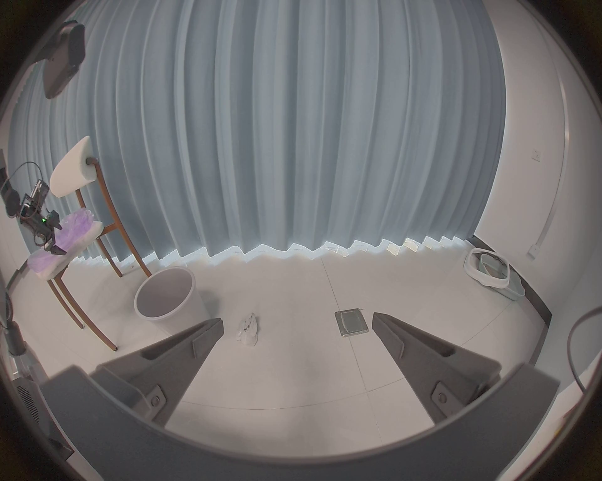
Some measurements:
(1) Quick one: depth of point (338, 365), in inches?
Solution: 18.2 in
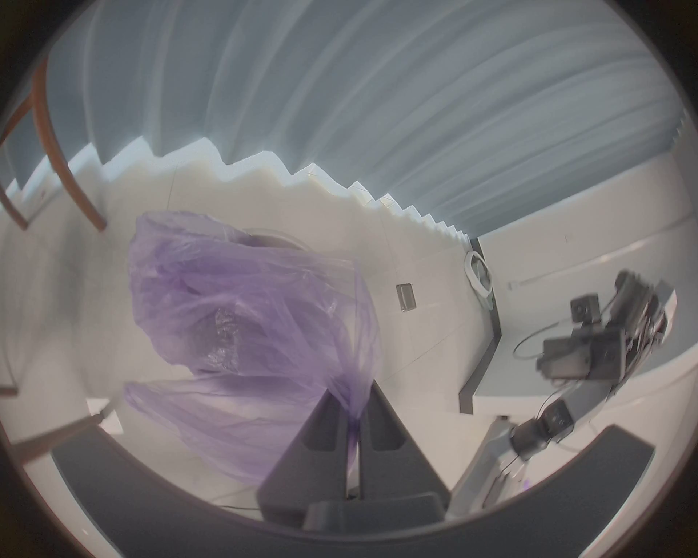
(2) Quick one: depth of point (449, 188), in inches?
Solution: 32.0 in
